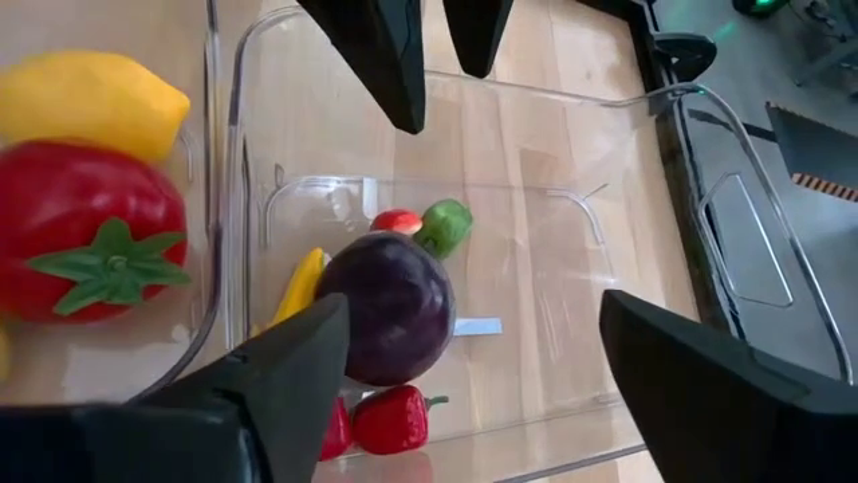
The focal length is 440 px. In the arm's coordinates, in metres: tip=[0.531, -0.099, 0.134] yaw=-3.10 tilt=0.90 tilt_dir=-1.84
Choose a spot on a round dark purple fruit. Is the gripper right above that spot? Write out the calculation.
Round dark purple fruit: pixel (386, 307)
Spot straight below the gripper: (364, 384)
Gap right in the picture ≈ 0.002 m
Gap up in the picture ≈ 0.029 m
Picture right, in the arm's axes = (cos(yaw), sin(yaw)) = (cos(-3.10), sin(-3.10)) = (-0.999, -0.042)
Picture up, in the arm's axes = (-sin(yaw), cos(yaw)) = (0.042, -0.999)
Move = gap right × picture right + gap up × picture up = 0.002 × (-0.999, -0.042) + 0.029 × (0.042, -0.999) = (-0.001, -0.029) m
New position = tip + move = (0.531, -0.099) + (-0.001, -0.029) = (0.530, -0.128) m
Distance to move = √((-0.001)² + (-0.029)²) = 0.029 m
Lined up (within 0.02 m)? 0.029 ≥ 0.02, so no
